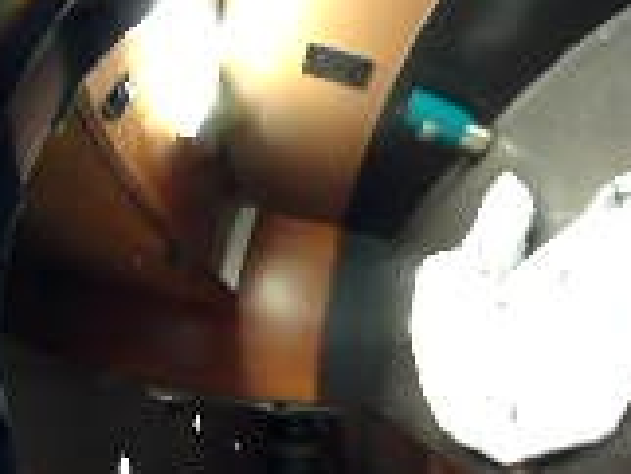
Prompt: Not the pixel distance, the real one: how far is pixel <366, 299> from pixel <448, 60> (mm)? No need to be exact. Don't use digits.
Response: Eight hundred nine millimetres.

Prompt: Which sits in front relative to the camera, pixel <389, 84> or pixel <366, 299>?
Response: Pixel <389, 84>.

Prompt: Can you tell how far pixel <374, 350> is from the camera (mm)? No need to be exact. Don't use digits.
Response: Nine hundred seventy-five millimetres.

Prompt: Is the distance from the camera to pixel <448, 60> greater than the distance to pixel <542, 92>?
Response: Yep.

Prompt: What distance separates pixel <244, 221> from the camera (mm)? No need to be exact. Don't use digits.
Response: One thousand ninety-six millimetres.

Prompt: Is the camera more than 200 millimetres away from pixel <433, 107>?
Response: Yep.

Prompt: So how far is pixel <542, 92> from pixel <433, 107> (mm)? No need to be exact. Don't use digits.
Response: One hundred eighty-five millimetres.

